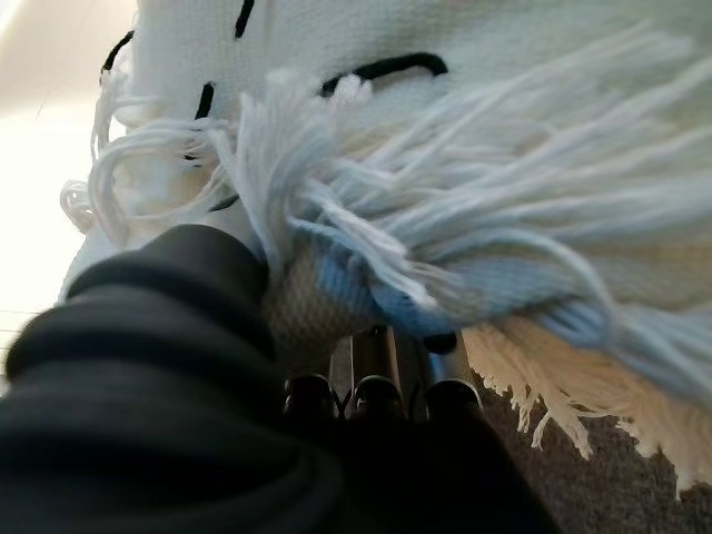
The camera sees point column 650, row 45 at a depth of 6.7 centimetres.
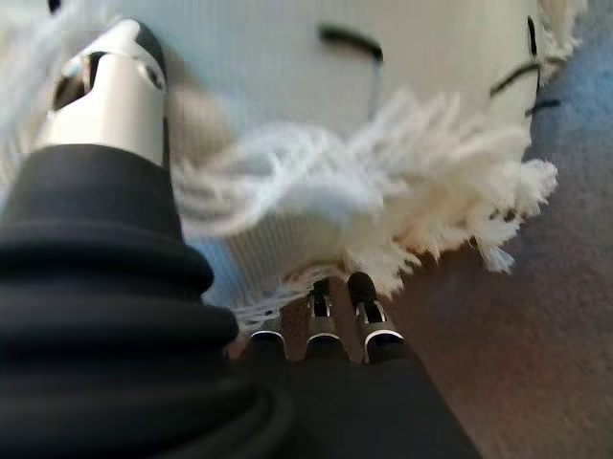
The camera sees point column 181, row 142 at a depth of 9.2 centimetres.
